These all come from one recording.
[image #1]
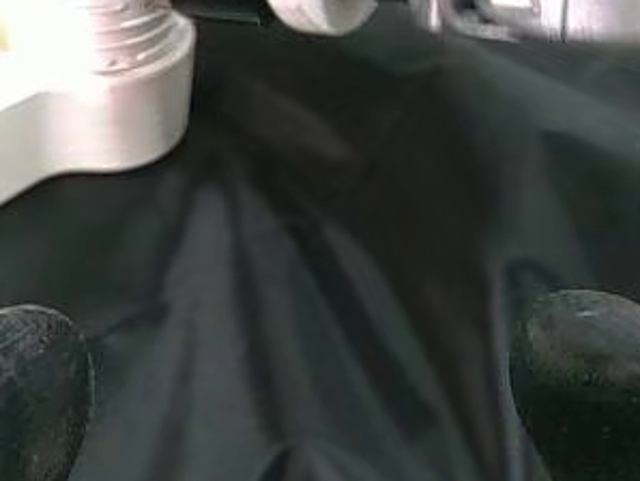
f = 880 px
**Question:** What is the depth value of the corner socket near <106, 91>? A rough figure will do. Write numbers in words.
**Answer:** Twenty-three centimetres

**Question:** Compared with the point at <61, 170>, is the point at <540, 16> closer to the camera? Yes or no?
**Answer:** Yes

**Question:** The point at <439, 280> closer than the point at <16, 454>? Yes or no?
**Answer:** No

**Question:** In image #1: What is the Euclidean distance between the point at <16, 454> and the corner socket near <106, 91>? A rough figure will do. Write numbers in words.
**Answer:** Seventeen centimetres

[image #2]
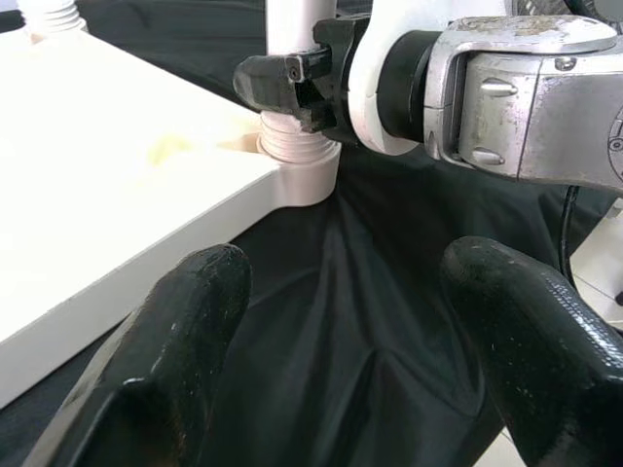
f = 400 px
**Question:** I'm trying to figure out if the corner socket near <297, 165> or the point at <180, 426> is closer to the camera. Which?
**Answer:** The point at <180, 426>

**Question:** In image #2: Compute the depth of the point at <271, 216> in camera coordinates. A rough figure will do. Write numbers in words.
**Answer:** Twenty-four centimetres

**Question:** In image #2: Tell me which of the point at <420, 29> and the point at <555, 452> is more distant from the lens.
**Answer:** The point at <420, 29>

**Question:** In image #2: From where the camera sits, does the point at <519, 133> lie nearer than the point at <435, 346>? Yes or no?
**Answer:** Yes

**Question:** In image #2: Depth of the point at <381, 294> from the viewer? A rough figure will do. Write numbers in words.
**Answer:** Twenty centimetres

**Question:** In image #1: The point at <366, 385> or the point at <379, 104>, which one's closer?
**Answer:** The point at <366, 385>

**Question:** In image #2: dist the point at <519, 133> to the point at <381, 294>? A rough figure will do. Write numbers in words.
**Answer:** Ten centimetres

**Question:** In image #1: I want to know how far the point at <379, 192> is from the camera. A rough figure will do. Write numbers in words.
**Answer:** Twenty-five centimetres

